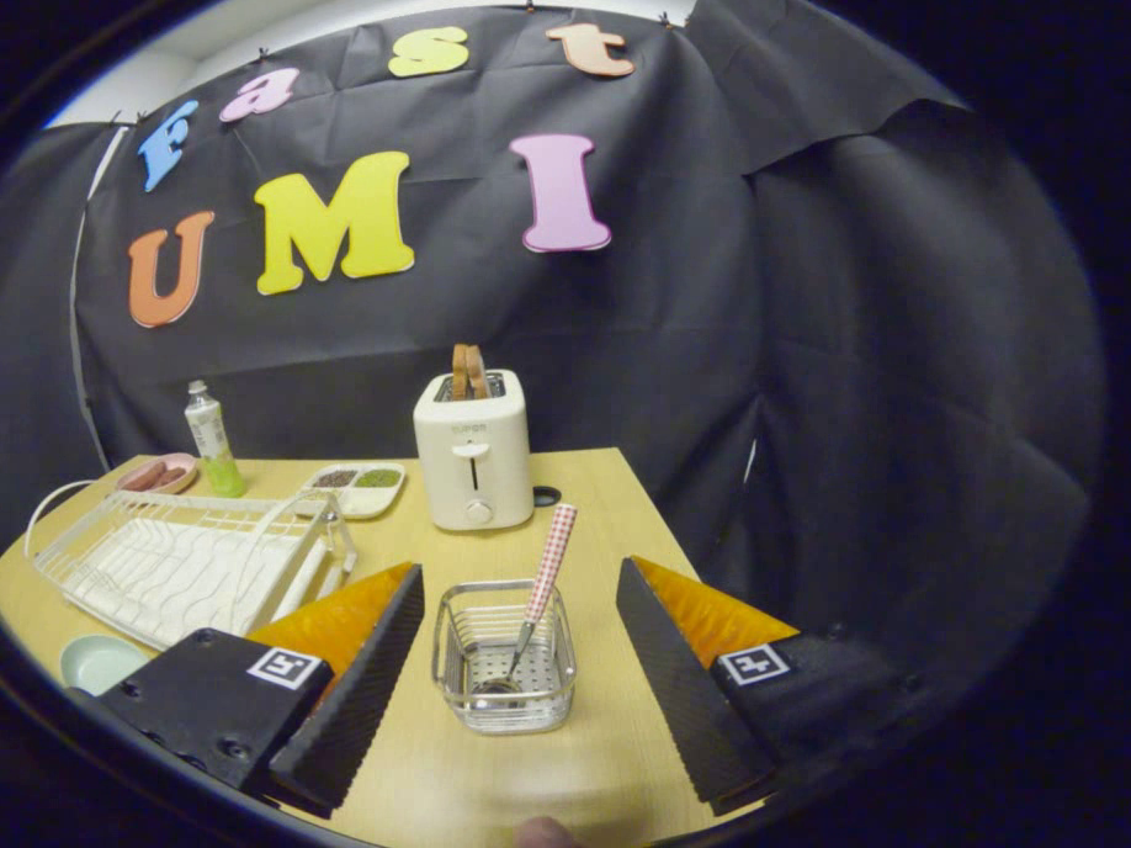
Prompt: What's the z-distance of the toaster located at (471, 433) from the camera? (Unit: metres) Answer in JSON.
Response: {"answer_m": 0.396}

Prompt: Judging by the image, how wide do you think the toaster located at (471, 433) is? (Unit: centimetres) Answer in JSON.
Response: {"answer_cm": 11.6}

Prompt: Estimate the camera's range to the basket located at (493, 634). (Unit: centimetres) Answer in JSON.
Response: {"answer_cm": 25.8}

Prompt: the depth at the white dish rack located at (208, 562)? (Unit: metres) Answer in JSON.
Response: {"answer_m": 0.317}

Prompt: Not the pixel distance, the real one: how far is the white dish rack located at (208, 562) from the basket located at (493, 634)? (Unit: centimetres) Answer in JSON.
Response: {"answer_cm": 35.0}

